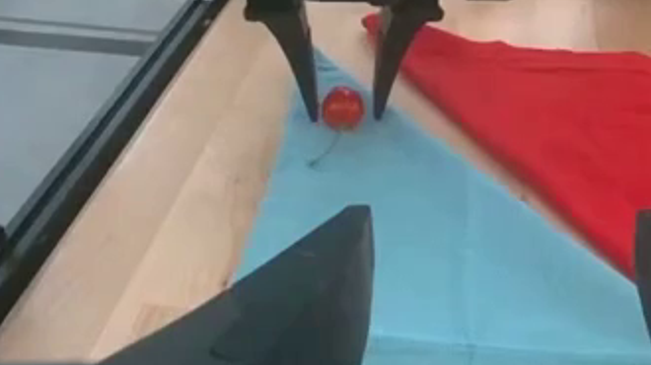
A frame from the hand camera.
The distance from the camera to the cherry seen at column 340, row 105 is 14.9 in.
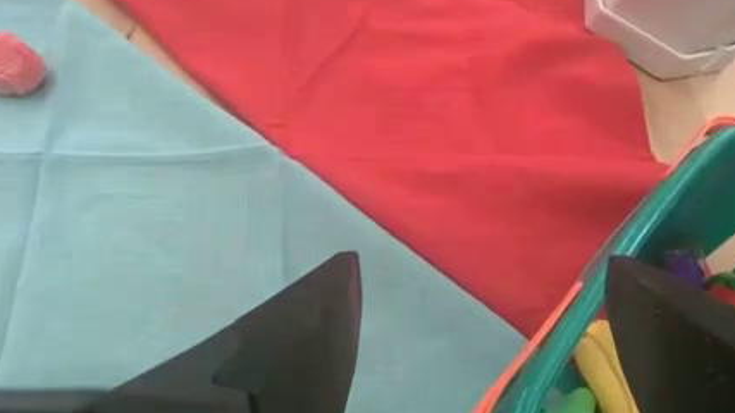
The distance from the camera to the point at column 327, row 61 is 13.5 in.
